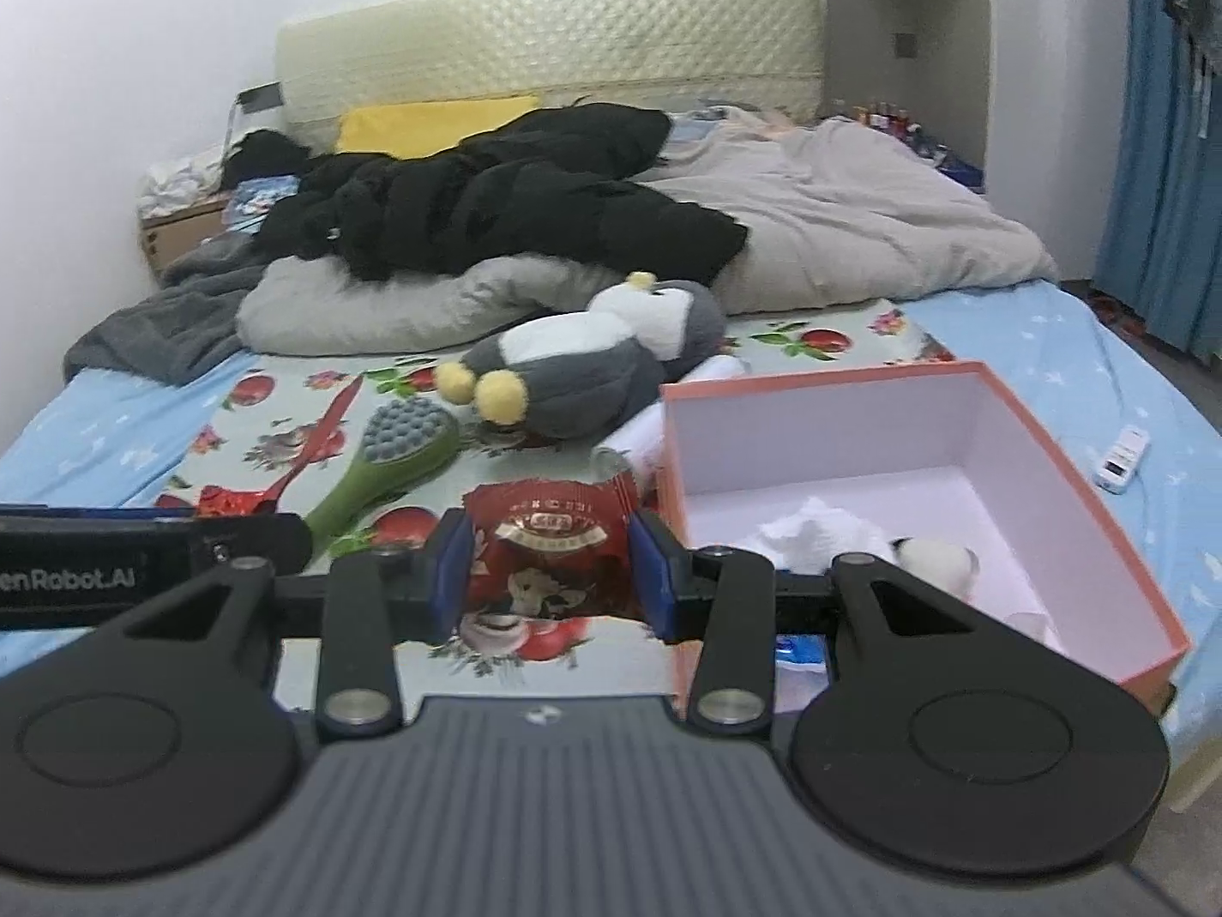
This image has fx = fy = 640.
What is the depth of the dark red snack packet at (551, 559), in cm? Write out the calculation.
Physical size: about 3.4 cm
Endpoints: (550, 480), (552, 617)
Apparent size = sqrt((552 - 550)^2 + (617 - 480)^2) = 137 px
Depth = focal length * physical size / apparent size = 640 * 3.4 / 137 = 15.9 cm
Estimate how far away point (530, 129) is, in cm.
108.5
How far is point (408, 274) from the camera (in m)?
0.92
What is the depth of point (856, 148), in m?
1.18
